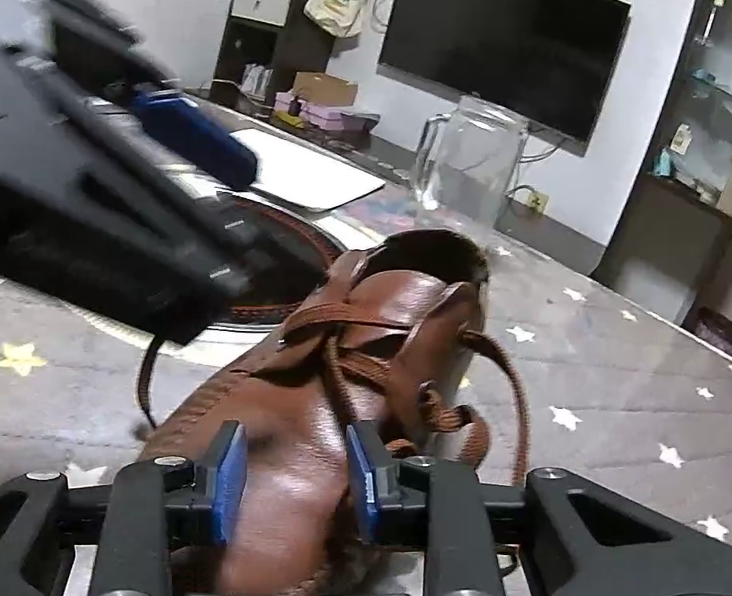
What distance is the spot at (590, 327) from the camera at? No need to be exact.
approx. 20 in

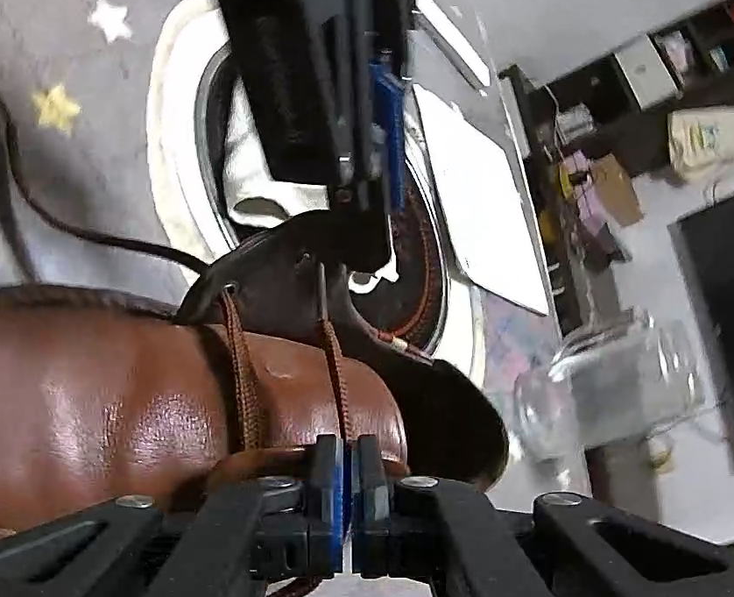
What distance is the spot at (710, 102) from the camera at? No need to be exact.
approx. 88 in

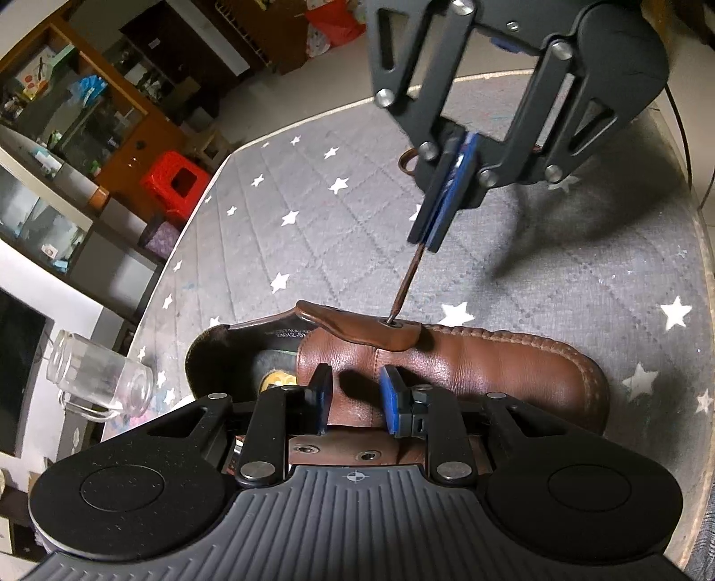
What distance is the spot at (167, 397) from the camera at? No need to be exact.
approx. 14 in

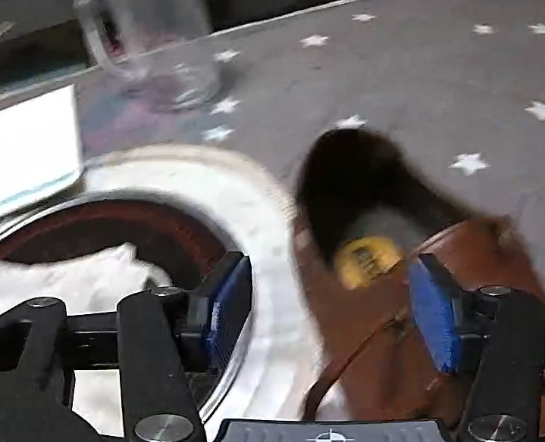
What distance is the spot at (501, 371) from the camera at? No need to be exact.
approx. 3 in

